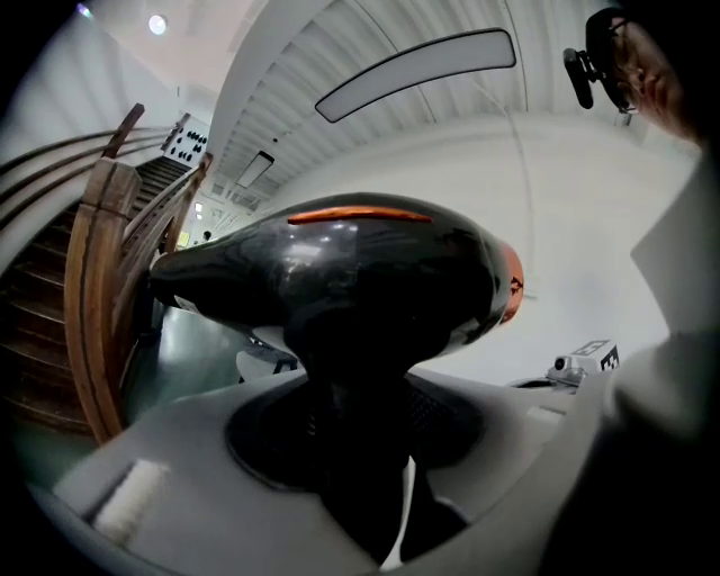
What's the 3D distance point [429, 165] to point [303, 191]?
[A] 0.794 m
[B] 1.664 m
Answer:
[B]
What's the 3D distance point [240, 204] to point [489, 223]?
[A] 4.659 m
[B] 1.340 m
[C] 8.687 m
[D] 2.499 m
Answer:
[A]
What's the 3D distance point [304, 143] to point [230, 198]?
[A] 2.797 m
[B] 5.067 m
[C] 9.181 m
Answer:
[A]
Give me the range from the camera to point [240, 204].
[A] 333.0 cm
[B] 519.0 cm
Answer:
[A]
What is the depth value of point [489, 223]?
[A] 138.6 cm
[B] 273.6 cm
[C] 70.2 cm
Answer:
[C]
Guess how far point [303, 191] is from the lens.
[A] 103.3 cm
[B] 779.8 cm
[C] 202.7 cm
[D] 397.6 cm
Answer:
[C]
